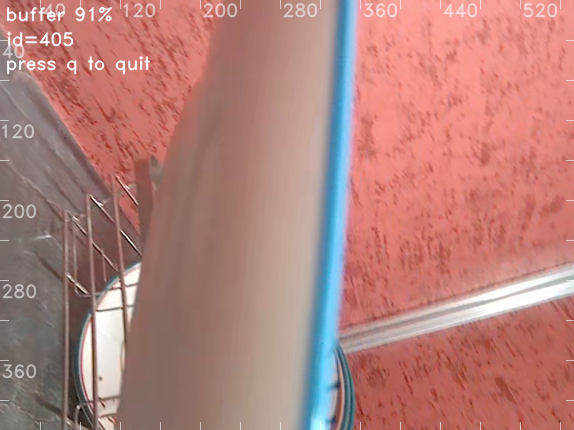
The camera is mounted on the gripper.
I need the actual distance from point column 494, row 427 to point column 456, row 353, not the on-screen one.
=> 4.9 inches.
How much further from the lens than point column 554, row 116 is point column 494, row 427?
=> 6.9 inches.
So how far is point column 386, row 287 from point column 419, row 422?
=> 8.6 inches.
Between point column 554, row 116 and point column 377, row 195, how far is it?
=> 8.5 inches.
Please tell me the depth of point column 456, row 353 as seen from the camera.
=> 38.9 inches.
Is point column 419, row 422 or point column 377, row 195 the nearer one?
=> Point column 377, row 195.
